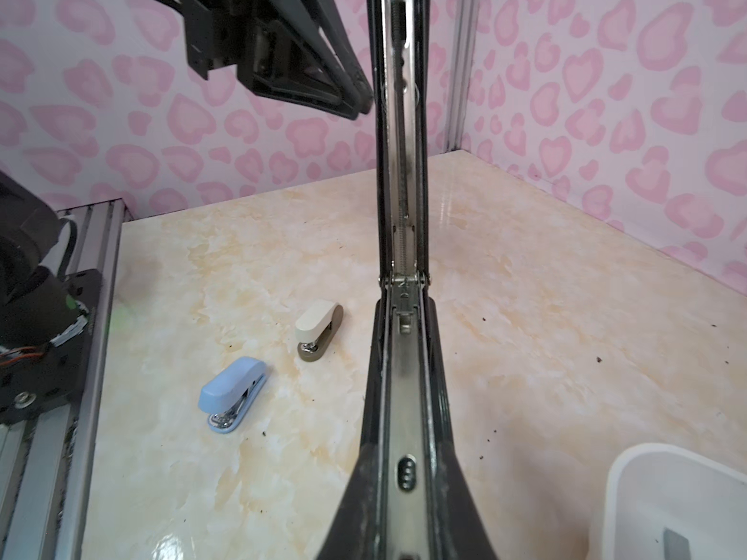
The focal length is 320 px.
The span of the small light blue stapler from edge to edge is 41 millimeters.
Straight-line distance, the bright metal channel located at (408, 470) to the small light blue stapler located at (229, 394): 241 millimeters.
